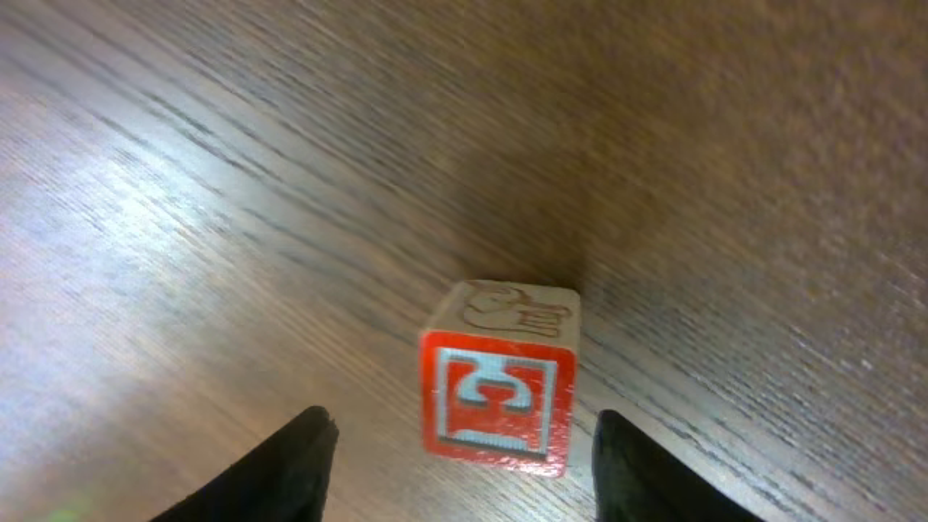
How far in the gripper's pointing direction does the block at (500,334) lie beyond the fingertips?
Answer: 5 millimetres.
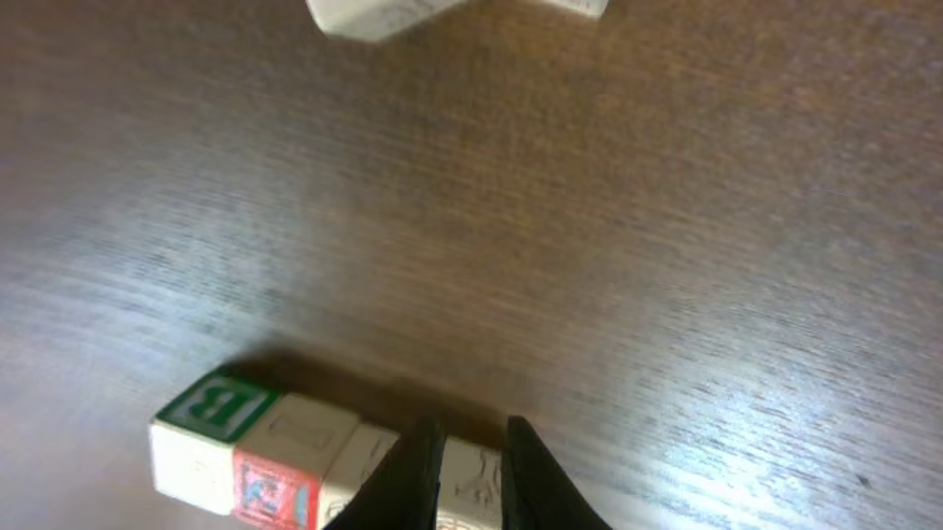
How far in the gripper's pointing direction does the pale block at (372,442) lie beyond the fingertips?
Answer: 48 millimetres.
